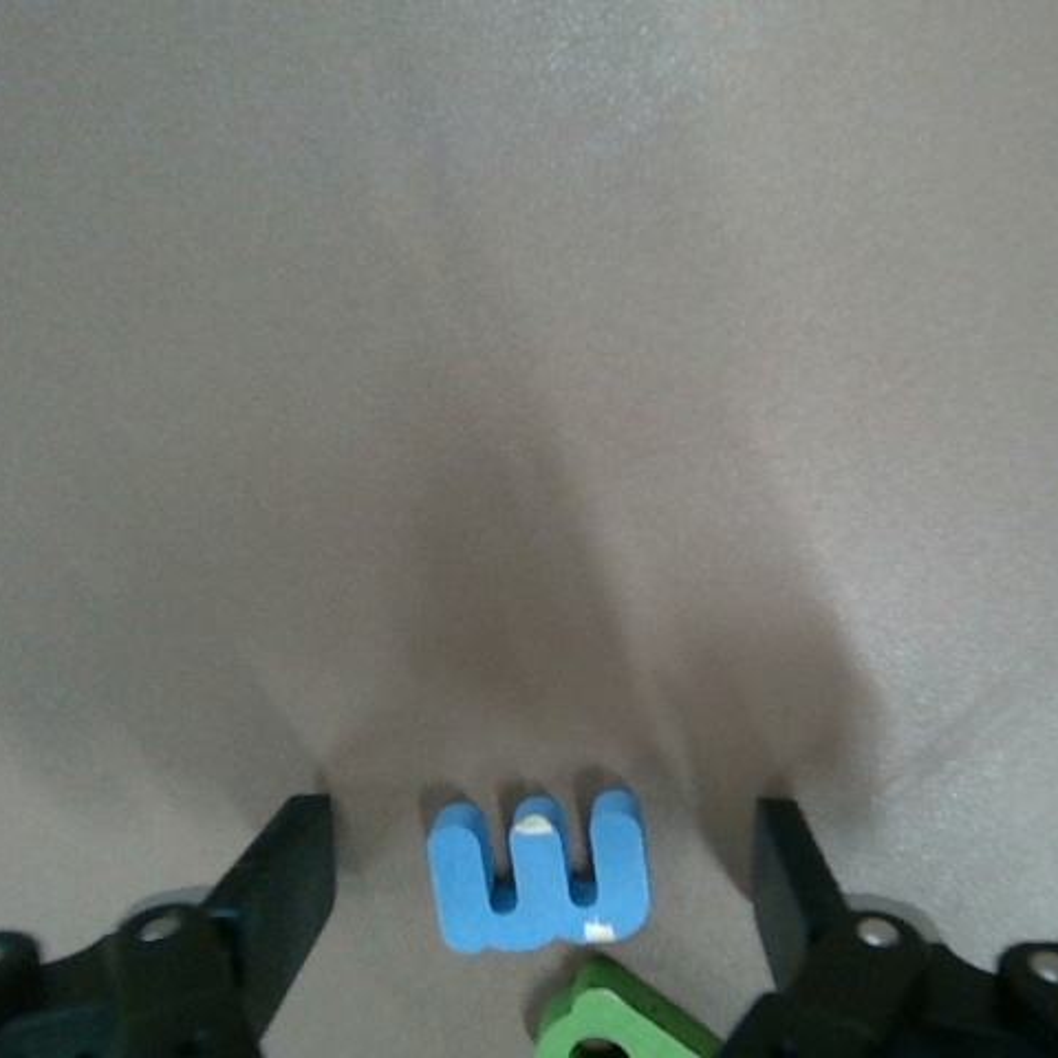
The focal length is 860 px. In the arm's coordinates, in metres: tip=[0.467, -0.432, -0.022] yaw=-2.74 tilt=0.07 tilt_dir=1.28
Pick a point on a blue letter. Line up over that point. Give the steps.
Blue letter: pixel (536, 876)
Where the gripper would land: (539, 861)
Gap right in the picture ≈ 0.002 m
Gap up in the picture ≈ 0.009 m
Picture right, in the arm's axes = (cos(yaw), sin(yaw)) = (cos(-2.74), sin(-2.74)) = (-0.920, -0.391)
Picture up, in the arm's axes = (-sin(yaw), cos(yaw)) = (0.391, -0.920)
Move = gap right · picture right + gap up · picture up = 0.002 · (-0.920, -0.391) + 0.009 · (0.391, -0.920) = (0.002, -0.009) m
Goal = tip + move = (0.467, -0.432) + (0.002, -0.009) = (0.469, -0.441) m
Length of the move = √(0.002² + (-0.009)²) = 0.009 m
Lined up already (within 0.02 m)? 0.009 < 0.02, so yes
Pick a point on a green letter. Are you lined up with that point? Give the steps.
Green letter: pixel (620, 1026)
Where the gripper would land: (539, 861)
Gap right in the picture ≈ 0.016 m
Gap up in the picture ≈ -0.019 m
Picture right, in the arm's axes = (cos(yaw), sin(yaw)) = (cos(-2.74), sin(-2.74)) = (-0.920, -0.391)
Picture up, in the arm's axes = (-sin(yaw), cos(yaw)) = (0.391, -0.920)
Move = gap right · picture right + gap up · picture up = 0.016 · (-0.920, -0.391) + (-0.019) · (0.391, -0.920) = (-0.022, 0.011) m
Goal = tip + move = (0.467, -0.432) + (-0.022, 0.011) = (0.445, -0.421) m
Length of the move = √((-0.022)² + 0.011²) = 0.025 m
Lined up (within 0.02 m)? 0.025 ≥ 0.02, so no
